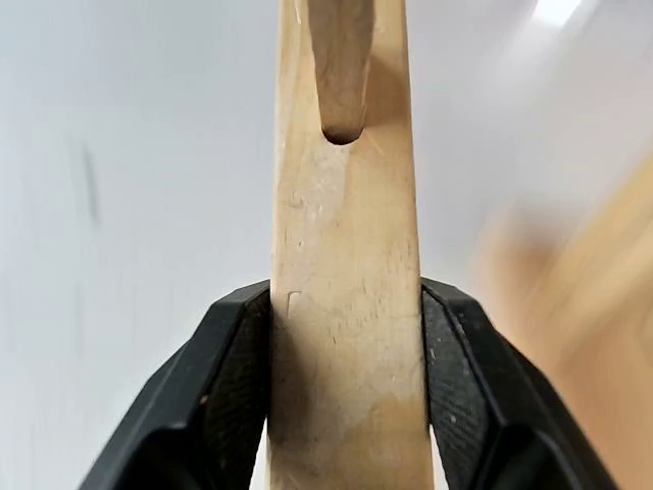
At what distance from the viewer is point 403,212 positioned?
3.35 inches

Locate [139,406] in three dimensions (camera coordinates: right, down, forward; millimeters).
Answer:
(-36, 26, 57)

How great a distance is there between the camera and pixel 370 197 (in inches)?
3.39

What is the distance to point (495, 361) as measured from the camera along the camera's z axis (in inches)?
2.30

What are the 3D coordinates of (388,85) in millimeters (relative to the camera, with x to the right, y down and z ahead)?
(15, -53, 92)

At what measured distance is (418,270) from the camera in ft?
0.269

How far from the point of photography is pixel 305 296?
0.267 feet

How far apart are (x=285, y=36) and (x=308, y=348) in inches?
3.72

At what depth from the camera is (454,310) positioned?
69 mm

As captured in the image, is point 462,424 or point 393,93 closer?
point 462,424

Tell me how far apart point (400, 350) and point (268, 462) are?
4.2cm

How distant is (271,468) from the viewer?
0.075 meters

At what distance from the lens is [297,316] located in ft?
0.263

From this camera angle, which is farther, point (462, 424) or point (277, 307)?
point (277, 307)

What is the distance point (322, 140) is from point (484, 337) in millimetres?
66

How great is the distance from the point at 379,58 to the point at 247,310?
0.273ft

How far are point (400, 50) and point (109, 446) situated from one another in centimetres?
12.3

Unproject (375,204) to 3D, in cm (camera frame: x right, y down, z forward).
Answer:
(1.1, -1.7, 8.6)

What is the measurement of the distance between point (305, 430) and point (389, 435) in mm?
20

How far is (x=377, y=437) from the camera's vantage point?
2.94 inches
